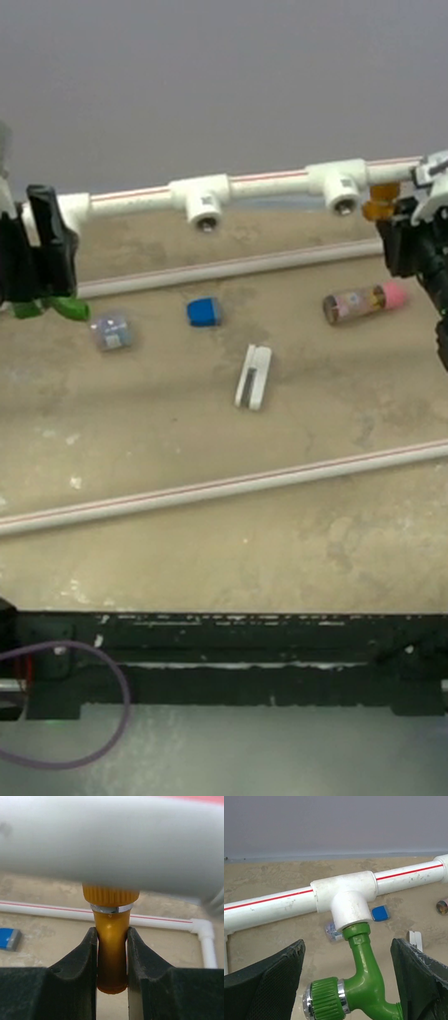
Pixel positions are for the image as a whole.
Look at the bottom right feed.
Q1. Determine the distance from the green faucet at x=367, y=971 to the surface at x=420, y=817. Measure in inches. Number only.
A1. 23.5

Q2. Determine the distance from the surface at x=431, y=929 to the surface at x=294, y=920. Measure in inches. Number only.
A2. 16.3

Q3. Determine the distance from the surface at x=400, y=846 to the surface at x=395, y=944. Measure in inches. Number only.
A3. 25.8

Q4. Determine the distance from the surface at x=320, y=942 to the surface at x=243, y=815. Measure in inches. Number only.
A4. 16.1

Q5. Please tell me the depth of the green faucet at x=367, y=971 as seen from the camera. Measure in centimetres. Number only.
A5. 17.6

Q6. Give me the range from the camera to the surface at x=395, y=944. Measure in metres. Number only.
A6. 0.144

